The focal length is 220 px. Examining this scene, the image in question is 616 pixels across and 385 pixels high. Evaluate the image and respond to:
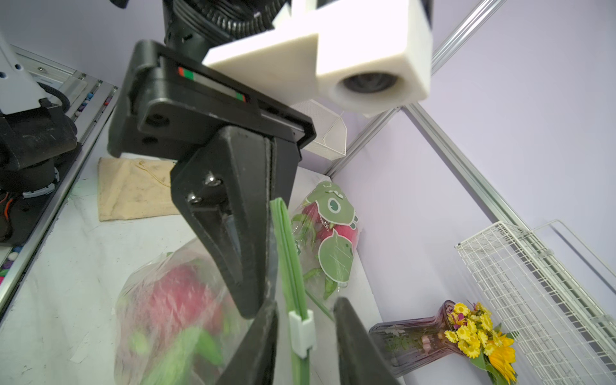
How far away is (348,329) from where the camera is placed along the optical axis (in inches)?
2.90

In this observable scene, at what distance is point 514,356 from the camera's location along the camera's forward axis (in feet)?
1.250

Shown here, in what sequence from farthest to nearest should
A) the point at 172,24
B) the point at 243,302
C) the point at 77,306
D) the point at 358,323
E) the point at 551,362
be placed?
1. the point at 551,362
2. the point at 77,306
3. the point at 172,24
4. the point at 243,302
5. the point at 358,323

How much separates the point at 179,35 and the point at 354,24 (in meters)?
0.108

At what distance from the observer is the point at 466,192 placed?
53.0 cm

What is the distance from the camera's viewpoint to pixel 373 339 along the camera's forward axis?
0.527m

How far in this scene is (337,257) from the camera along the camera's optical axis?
545 millimetres

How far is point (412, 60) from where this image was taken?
0.062 meters

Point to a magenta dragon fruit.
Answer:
[180,300]

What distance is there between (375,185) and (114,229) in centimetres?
70.3

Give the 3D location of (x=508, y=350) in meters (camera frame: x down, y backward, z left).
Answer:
(0.269, -0.381, -0.361)

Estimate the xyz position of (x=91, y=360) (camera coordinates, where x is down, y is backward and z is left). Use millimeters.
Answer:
(208, -277, 273)

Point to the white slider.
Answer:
(302, 331)

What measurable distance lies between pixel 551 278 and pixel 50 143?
31.80 inches

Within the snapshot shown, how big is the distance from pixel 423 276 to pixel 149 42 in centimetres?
67.1

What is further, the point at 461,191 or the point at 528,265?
the point at 461,191

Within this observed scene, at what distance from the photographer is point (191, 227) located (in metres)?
0.118

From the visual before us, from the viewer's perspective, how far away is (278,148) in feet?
0.361

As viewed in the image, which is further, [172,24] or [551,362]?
[551,362]
